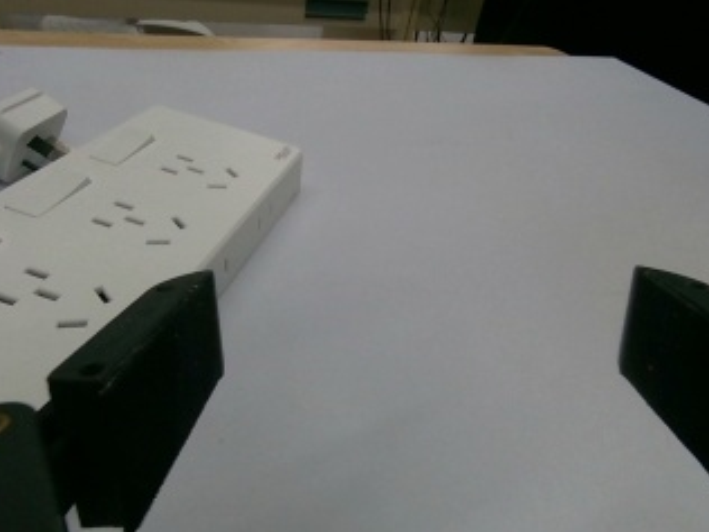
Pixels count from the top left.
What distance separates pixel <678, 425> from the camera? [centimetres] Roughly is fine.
Approx. 8 centimetres.
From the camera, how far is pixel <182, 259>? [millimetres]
Approx. 175 millimetres.
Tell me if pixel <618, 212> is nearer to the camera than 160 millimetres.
No.
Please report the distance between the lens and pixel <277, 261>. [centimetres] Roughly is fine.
Approx. 22 centimetres.
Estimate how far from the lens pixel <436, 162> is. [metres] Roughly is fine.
Approx. 0.32 metres.
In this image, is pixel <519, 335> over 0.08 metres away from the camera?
Yes.
